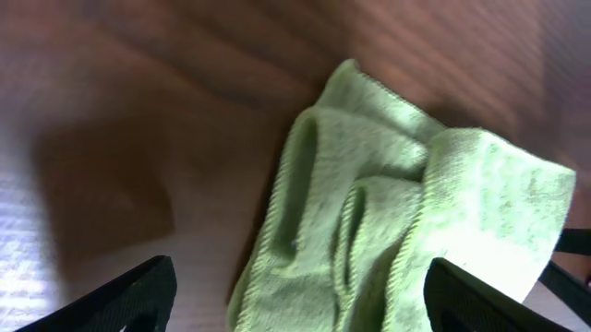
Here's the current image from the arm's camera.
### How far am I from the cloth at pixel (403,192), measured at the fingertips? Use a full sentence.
From the end effector fingertips to the cloth it is 5.9 cm.

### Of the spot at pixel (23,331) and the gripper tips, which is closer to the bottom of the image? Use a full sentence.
The spot at pixel (23,331) is nearer the bottom of the image than the gripper tips.

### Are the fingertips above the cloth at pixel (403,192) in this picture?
No.

